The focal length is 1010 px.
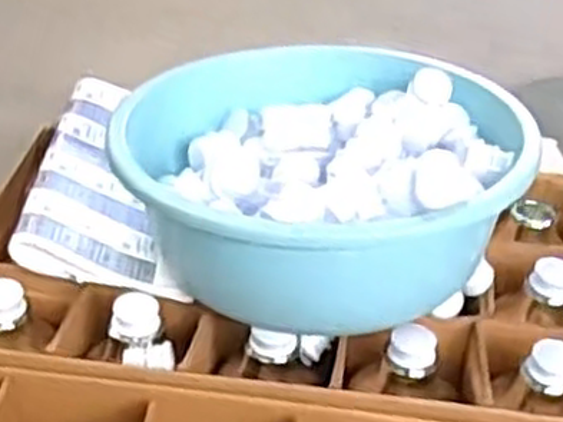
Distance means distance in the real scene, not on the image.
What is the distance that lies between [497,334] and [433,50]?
3.803 feet

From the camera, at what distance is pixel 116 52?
2.028 m

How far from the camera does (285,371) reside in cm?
86.4

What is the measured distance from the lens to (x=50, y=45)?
1.993 m

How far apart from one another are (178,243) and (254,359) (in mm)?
118

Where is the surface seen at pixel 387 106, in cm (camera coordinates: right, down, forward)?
(10.0, -9.9, 94.9)

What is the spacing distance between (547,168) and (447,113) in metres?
0.230

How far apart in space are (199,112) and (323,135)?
0.402 feet

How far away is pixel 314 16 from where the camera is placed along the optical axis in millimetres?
2226

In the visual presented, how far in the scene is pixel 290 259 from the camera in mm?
822

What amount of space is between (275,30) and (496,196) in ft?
4.686

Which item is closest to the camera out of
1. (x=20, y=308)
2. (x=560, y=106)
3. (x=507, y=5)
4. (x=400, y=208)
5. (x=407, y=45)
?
(x=400, y=208)

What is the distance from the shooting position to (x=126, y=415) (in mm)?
828

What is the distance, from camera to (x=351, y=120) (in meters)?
0.943

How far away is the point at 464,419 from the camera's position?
78.6 centimetres

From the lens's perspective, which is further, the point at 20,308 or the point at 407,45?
the point at 407,45

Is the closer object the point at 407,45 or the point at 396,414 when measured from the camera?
the point at 396,414

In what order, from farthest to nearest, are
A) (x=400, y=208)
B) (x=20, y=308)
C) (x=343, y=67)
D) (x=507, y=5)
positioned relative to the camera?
(x=507, y=5), (x=343, y=67), (x=20, y=308), (x=400, y=208)

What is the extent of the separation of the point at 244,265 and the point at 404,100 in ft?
0.794

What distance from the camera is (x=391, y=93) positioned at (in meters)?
0.981

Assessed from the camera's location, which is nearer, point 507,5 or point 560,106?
point 560,106

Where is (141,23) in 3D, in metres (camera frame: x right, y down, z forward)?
(-0.289, -0.386, 2.091)

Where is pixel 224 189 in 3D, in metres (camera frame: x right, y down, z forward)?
(-0.049, -0.018, 0.862)
